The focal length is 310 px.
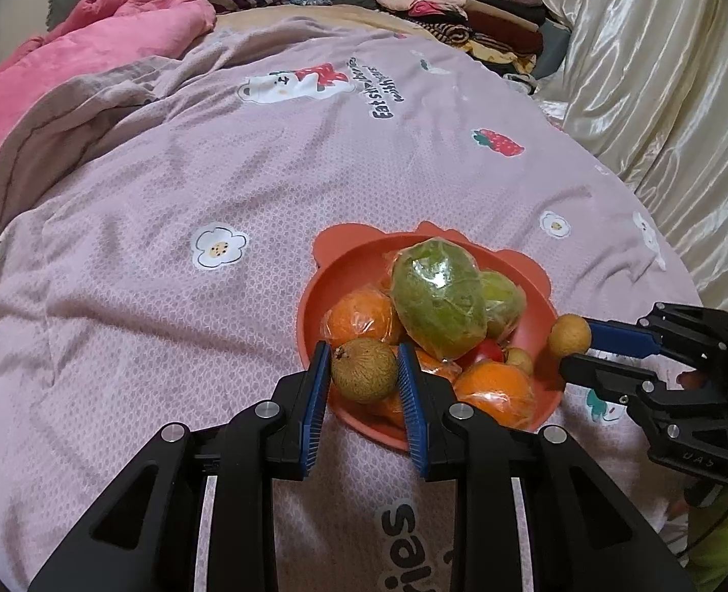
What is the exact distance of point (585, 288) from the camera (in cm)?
20.7

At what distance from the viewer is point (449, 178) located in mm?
252

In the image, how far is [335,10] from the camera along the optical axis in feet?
2.973

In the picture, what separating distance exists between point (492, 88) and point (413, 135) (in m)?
0.369

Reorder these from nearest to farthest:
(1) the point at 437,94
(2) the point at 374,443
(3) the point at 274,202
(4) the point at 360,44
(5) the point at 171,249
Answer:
1. (2) the point at 374,443
2. (5) the point at 171,249
3. (3) the point at 274,202
4. (1) the point at 437,94
5. (4) the point at 360,44

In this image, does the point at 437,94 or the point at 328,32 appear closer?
the point at 437,94

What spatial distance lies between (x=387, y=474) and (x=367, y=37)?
0.783 meters

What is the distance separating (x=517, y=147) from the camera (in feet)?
1.058

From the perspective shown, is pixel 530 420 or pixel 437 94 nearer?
pixel 530 420

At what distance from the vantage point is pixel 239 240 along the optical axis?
17.7 centimetres

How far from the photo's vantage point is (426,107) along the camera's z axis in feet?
1.105

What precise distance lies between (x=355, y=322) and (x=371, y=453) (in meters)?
0.063

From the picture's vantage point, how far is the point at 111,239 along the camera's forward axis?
0.485 ft

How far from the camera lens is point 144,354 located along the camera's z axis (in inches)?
5.29

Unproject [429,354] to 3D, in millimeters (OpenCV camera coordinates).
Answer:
(29, 26, 135)

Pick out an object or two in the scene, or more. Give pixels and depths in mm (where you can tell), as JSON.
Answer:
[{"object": "small tan fruit", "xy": [519, 359]}, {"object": "rough matte skin", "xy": [366, 369], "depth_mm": 110}]

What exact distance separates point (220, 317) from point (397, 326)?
8.7cm

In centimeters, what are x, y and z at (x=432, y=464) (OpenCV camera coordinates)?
(1.6, 4.1, 6.6)
